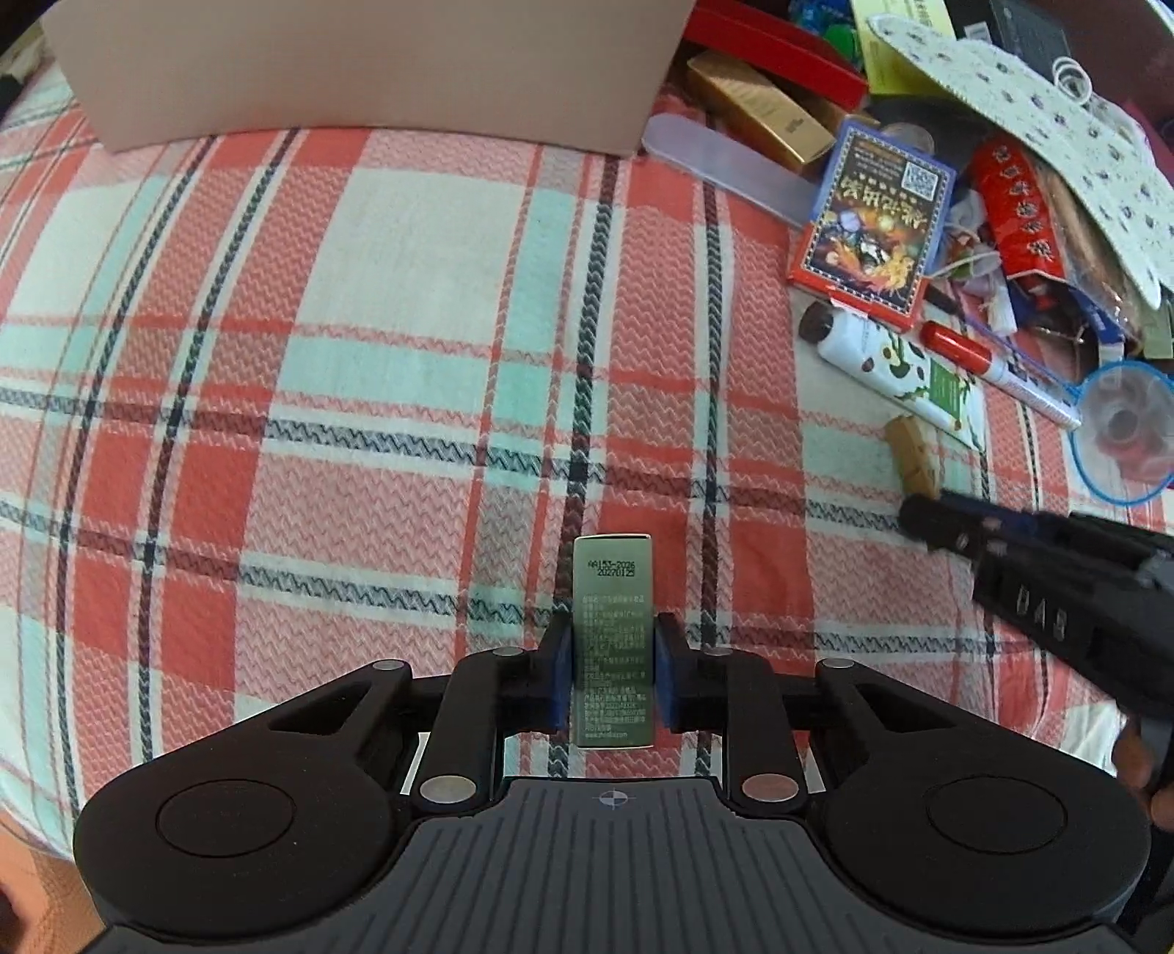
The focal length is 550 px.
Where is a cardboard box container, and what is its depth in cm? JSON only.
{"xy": [366, 66], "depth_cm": 15.6}
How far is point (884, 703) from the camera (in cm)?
7.9
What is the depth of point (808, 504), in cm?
20.3
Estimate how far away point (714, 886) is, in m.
0.045
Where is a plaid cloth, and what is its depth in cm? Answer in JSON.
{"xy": [366, 366], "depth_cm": 17.8}
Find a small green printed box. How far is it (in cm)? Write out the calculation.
Location: (613, 630)
Edges: (613, 533), (613, 748)
Size in pixels = 748 - 533 = 215 px
Actual size ~ 5.8 cm
Distance = focal length * actual size / size in pixels = 550 * 5.8 / 215 = 14.8 cm
